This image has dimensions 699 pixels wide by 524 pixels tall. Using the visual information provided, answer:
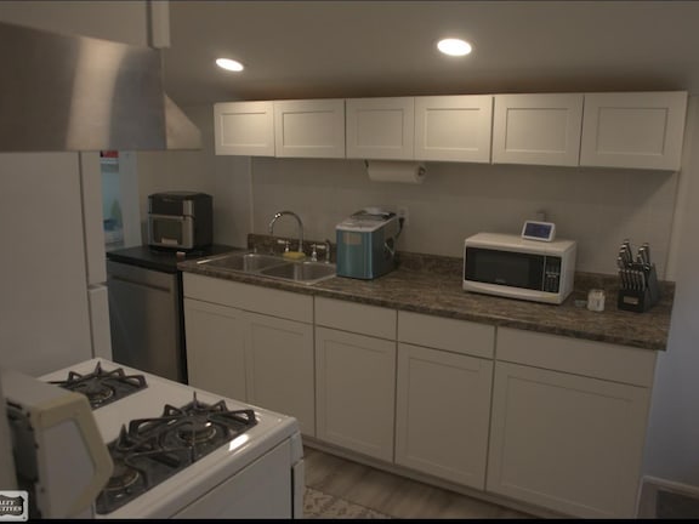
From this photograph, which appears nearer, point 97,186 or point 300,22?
point 97,186

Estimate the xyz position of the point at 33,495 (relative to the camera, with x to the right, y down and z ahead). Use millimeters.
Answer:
(-538, 398, 1026)

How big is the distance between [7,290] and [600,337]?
198 cm

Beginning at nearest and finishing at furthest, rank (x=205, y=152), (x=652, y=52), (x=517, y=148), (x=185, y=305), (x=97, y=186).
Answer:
(x=97, y=186)
(x=652, y=52)
(x=517, y=148)
(x=185, y=305)
(x=205, y=152)

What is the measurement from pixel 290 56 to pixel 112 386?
5.35ft

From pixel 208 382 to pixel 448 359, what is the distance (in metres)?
1.49

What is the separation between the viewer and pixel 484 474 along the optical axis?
103 inches

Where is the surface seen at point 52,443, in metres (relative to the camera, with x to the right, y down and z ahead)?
(-0.49, 0.30, 1.00)

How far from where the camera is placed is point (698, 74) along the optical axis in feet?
7.51

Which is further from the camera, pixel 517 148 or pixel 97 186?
pixel 517 148

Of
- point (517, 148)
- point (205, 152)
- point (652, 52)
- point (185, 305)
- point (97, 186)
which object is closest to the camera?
point (97, 186)

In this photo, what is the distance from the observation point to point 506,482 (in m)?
2.57

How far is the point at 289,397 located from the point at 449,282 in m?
1.02

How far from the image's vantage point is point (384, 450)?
2851 millimetres

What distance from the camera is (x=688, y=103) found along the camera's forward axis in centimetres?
253

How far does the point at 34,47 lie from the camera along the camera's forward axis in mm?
927

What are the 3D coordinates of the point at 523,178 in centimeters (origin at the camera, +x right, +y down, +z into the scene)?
(86, -41, 293)

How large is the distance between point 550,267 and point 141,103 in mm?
1986

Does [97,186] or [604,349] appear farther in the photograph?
[604,349]

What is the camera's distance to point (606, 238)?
278 centimetres

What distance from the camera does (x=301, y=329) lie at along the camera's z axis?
2964mm

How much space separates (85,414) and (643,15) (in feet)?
6.28

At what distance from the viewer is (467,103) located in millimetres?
2654
